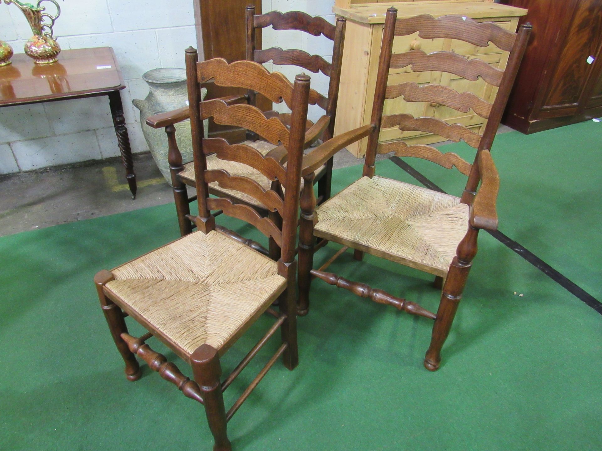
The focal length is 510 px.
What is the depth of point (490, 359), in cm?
178.4
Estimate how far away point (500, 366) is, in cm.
176.0
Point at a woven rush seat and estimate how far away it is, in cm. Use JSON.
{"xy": [197, 289], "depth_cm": 145.0}
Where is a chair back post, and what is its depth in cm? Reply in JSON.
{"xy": [294, 166], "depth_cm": 132.9}
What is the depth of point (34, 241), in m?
2.301
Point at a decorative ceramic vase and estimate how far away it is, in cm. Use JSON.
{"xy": [165, 102], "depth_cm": 248.4}
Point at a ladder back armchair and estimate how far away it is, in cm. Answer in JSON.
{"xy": [412, 206], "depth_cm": 180.3}
